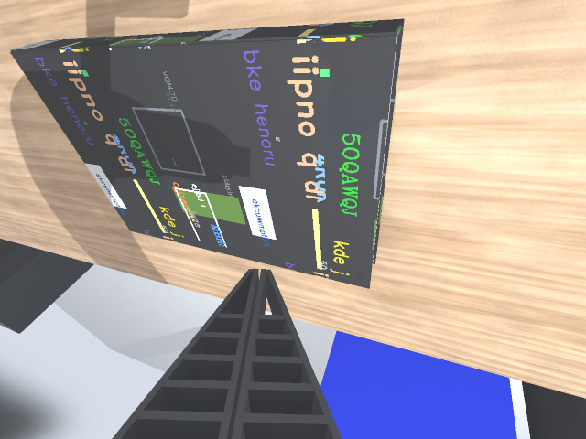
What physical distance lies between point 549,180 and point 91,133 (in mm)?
287

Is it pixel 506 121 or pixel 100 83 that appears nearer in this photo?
pixel 506 121

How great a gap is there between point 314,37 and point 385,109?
42 millimetres

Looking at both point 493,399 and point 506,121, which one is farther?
point 493,399

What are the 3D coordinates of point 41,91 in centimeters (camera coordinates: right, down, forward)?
(-17.4, -8.9, 20.4)

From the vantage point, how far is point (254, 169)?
7.09 inches

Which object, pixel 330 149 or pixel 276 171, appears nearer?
pixel 330 149

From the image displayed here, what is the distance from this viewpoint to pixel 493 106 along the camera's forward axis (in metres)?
0.135

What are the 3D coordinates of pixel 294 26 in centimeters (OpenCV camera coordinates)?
(0.1, -9.3, 14.1)

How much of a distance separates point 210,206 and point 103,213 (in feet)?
0.678

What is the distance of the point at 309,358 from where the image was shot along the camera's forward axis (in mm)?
2158

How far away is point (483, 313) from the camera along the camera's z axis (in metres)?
0.227

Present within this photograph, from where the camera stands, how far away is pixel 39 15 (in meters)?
0.193

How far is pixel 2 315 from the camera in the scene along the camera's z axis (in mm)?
1753

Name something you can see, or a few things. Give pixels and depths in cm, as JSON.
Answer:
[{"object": "book", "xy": [236, 135], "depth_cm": 16.8}]

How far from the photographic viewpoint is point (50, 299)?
6.511 ft

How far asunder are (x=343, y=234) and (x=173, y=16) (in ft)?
0.518

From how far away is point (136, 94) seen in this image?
0.572ft
